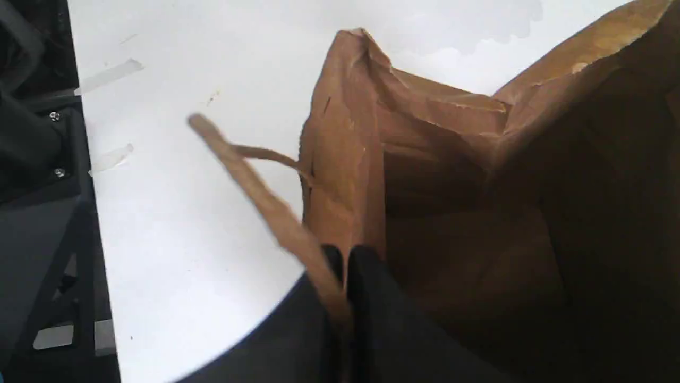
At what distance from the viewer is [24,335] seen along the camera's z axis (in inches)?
20.13

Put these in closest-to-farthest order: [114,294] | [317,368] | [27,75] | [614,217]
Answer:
[317,368] < [614,217] < [114,294] < [27,75]

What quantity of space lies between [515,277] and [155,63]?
451mm

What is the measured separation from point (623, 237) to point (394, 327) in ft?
0.91

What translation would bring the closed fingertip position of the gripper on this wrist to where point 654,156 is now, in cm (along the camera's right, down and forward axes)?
(16.3, -3.4, 13.5)

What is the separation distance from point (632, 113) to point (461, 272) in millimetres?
193

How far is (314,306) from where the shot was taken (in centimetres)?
8.5

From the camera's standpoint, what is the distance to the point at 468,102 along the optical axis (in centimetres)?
24.2

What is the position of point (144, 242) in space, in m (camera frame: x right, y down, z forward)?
(-0.194, 0.076, 0.470)

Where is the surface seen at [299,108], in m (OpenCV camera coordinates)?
(-0.047, -0.059, 0.512)

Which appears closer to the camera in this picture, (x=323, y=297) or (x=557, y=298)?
(x=323, y=297)

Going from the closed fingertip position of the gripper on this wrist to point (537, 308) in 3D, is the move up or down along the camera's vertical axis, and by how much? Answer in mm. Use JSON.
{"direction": "down", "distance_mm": 86}

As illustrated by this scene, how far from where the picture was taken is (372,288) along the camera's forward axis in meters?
0.09

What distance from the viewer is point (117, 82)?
562 millimetres

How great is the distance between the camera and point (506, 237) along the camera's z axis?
1.347 feet

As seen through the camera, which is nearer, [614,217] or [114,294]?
[614,217]

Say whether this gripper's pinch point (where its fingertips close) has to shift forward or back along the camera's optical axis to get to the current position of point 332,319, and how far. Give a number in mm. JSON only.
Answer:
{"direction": "back", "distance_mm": 33}

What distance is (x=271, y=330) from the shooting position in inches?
2.99

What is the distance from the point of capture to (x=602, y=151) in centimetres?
30.0

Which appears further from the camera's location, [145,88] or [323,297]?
[145,88]

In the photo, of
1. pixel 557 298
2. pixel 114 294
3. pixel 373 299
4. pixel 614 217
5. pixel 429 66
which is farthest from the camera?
pixel 429 66

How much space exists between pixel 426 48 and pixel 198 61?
25.9 cm

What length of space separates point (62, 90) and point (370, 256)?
1.66m

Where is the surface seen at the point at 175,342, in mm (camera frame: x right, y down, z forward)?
(-147, 156, 424)

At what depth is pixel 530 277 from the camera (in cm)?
39.7

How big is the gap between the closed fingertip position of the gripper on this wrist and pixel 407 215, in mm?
305

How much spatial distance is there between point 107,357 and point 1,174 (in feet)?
0.88
